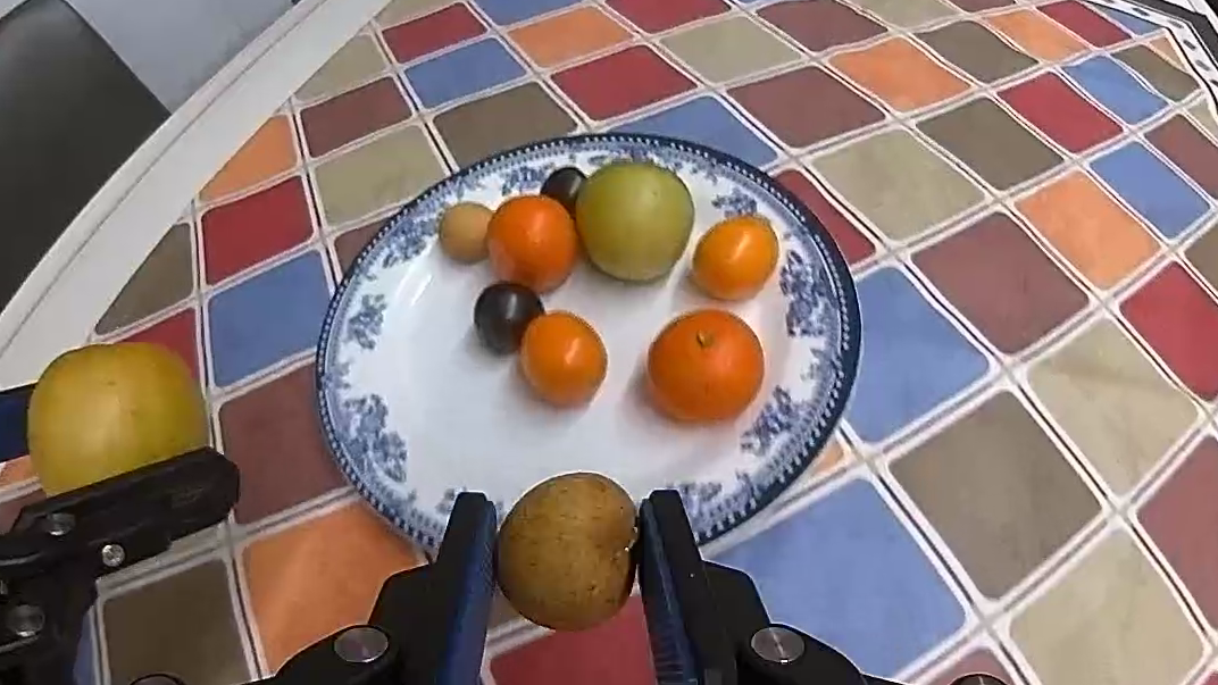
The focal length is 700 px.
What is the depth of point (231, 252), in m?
0.353
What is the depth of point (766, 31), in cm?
41.4
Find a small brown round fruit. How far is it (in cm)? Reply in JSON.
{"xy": [464, 222], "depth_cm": 30.2}
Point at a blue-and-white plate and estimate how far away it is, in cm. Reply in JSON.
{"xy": [426, 416], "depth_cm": 26.4}
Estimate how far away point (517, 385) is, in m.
0.268
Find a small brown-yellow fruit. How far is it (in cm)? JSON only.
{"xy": [565, 539], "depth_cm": 10.8}
